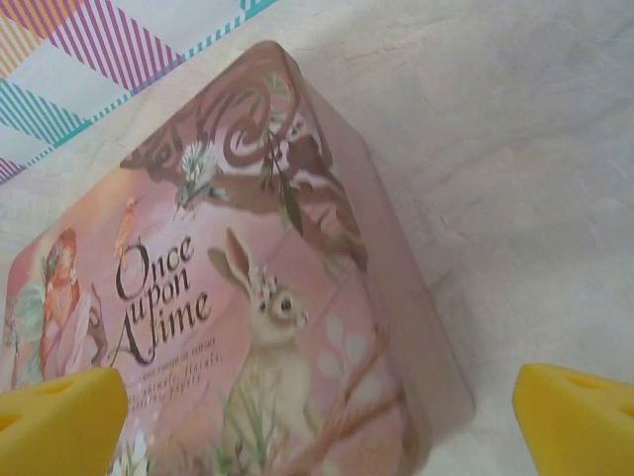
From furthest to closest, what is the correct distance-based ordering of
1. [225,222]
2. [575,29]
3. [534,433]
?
[575,29], [225,222], [534,433]

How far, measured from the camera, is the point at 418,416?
105 millimetres

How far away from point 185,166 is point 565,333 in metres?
0.179

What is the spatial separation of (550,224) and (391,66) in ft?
0.432

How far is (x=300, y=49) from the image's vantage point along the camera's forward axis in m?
0.285

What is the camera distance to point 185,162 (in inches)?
7.14

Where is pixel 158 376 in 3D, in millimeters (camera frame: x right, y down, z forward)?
(-63, 56, 158)

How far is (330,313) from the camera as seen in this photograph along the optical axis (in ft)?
0.394

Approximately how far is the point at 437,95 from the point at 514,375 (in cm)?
14.7

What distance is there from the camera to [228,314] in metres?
0.143

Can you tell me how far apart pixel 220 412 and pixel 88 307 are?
0.108 m

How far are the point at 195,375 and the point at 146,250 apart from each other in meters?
0.068

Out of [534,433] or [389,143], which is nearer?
[534,433]

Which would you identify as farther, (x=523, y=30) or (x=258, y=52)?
(x=523, y=30)

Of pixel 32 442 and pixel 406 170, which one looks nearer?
pixel 32 442

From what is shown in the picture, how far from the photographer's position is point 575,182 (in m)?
0.169

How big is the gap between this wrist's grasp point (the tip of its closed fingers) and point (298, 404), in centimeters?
3.1

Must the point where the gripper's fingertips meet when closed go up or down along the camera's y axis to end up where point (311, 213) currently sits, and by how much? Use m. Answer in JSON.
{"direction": "up", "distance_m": 0.044}

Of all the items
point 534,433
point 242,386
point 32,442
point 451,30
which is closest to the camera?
point 32,442

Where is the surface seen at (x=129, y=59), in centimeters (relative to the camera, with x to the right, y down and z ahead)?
(-18.5, -18.2, 39.1)

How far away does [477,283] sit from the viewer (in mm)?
181

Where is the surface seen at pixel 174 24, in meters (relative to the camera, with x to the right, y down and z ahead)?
(-0.127, -0.198, 0.356)

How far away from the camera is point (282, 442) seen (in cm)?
11.9

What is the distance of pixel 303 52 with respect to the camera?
0.282m

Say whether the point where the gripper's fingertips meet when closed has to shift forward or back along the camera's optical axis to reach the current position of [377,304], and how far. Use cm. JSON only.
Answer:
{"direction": "forward", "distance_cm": 2.4}

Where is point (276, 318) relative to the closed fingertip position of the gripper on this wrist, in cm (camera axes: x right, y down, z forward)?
(-1.3, -0.8, 3.8)

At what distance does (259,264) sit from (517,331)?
11.5cm
